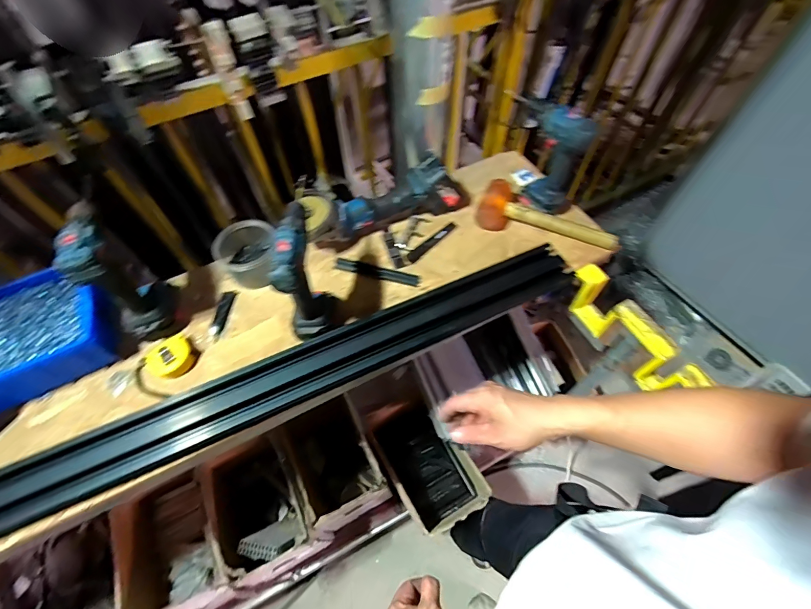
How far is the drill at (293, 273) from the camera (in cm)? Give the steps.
Opposite edges: (288, 204), (334, 328)
True span ≈ 21.9 cm
Span in pixels = √((334 - 288)² + (328 - 204)²) = 132 px
Focal length ≈ 380 px
Depth = focal length × true span / span in pixels = 380 × 21.9 / 132 = 63.0 cm
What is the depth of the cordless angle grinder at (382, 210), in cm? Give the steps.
Opposite edges: (307, 235), (457, 181)
True span ≈ 33.2 cm
Span in pixels = √((457 - 307)² + (235 - 181)²) = 159 px
Depth = focal length × true span / span in pixels = 380 × 33.2 / 159 = 79.3 cm
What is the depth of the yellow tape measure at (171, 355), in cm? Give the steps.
Opposite edges: (149, 372), (191, 341)
True span ≈ 9.1 cm
Span in pixels = √((191 - 149)² + (372 - 341)²) = 52 px
Depth = focal length × true span / span in pixels = 380 × 9.1 / 52 = 66.5 cm
